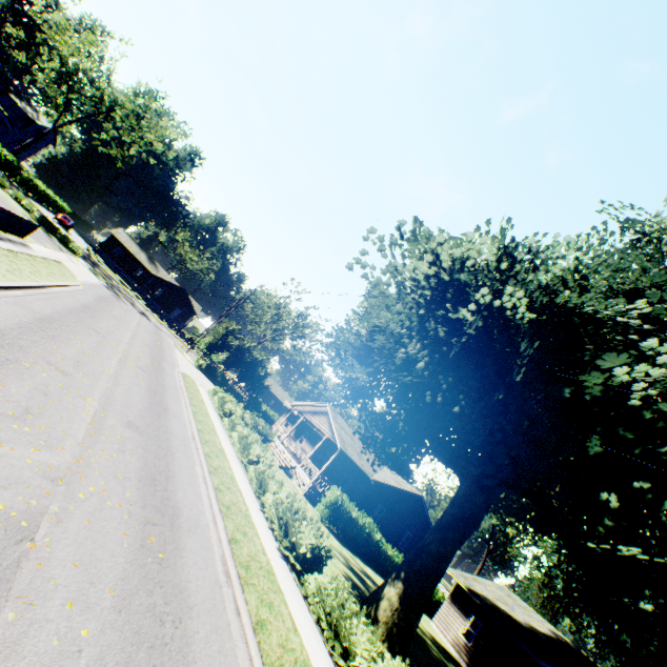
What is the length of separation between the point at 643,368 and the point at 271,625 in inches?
412

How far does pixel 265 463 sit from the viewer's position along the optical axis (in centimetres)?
1714

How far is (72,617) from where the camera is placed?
421cm

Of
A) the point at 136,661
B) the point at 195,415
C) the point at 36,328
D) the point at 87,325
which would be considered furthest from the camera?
the point at 195,415

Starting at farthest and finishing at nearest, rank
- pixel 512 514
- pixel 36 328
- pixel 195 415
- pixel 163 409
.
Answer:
pixel 195 415 → pixel 163 409 → pixel 512 514 → pixel 36 328

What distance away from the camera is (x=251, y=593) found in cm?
788

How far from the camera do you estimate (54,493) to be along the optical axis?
564 cm

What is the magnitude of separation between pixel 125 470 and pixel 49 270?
16409 millimetres

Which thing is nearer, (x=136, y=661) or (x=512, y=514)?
(x=136, y=661)

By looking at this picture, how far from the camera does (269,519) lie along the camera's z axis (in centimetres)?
1289

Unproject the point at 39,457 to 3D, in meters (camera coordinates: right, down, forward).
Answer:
(-5.29, 2.23, 6.06)

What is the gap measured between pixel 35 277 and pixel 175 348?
75.1ft

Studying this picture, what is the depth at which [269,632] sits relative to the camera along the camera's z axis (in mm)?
7171

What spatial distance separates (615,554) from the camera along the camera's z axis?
9.03m

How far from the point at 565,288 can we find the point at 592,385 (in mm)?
5314

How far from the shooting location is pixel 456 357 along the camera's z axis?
11.4 m

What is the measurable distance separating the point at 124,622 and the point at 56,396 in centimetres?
586

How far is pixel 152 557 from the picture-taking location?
632 centimetres

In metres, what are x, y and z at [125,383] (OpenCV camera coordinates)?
(-8.32, 2.01, 13.50)

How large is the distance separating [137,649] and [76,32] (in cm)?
12002

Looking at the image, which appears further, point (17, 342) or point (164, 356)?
point (164, 356)

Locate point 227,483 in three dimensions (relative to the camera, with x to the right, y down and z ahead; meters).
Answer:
(-4.12, 5.86, 13.14)

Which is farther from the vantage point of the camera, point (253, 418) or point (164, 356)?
point (253, 418)
